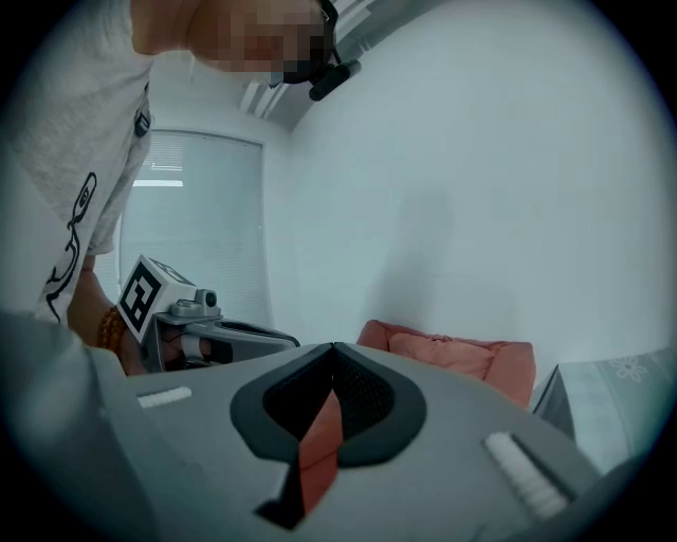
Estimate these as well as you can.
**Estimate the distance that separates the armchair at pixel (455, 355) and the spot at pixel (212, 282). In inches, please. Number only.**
55.4

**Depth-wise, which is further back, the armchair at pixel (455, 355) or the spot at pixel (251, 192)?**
spot at pixel (251, 192)

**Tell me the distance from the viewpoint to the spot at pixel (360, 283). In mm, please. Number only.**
855

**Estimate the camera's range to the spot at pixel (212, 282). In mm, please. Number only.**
973

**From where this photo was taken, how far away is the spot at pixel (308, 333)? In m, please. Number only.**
1.280

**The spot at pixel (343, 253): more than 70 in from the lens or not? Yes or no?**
No.

